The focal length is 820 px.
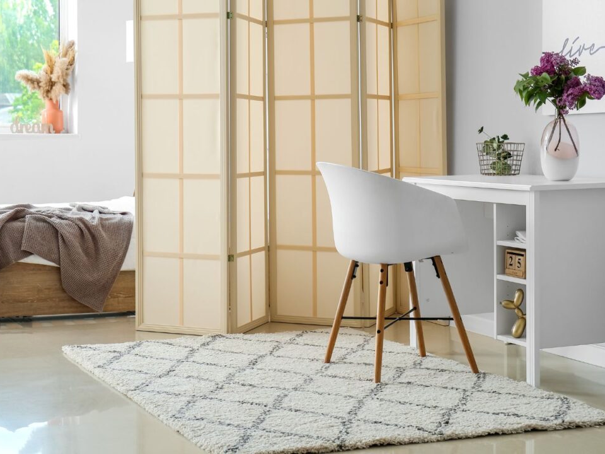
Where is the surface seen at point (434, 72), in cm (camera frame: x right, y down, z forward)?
(65, -76, 408)

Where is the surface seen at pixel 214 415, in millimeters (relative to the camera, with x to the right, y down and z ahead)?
(-278, 597, 2601)

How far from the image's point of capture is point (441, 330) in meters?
4.01

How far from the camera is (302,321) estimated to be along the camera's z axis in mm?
4176

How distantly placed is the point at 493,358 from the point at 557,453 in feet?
3.80

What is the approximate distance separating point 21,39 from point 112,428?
5.04 metres

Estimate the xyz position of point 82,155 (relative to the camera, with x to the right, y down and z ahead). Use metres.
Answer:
(-1.81, -0.59, 6.74)

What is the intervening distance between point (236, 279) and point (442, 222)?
1.25 meters

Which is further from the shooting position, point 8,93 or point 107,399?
point 8,93

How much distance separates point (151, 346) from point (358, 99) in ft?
5.03

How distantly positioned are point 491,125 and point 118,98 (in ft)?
12.7

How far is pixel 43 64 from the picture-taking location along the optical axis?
6.80 meters

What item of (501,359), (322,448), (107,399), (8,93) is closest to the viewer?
(322,448)

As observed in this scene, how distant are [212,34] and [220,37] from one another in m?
0.08

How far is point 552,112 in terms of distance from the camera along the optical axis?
3.46 metres

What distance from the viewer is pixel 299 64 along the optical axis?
4086mm

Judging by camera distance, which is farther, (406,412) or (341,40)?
(341,40)

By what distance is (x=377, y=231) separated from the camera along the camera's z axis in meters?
2.95

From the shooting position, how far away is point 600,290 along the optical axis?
3025 millimetres

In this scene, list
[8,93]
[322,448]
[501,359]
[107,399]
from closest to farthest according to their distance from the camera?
[322,448] → [107,399] → [501,359] → [8,93]

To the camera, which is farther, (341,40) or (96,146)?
(96,146)

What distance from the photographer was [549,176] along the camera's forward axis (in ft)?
10.2

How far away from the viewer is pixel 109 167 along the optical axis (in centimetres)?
688
